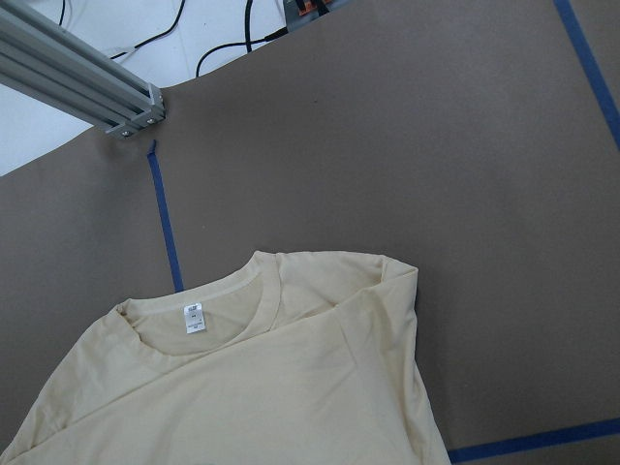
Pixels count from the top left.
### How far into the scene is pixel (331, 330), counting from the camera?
Around 0.376 metres

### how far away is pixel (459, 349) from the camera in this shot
Around 0.349 metres

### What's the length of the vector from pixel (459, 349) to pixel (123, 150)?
Around 0.396 metres

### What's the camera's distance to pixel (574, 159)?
Around 0.340 metres

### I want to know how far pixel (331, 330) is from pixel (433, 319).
Around 0.083 metres

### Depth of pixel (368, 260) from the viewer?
Around 0.376 metres

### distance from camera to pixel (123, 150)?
Around 0.492 metres

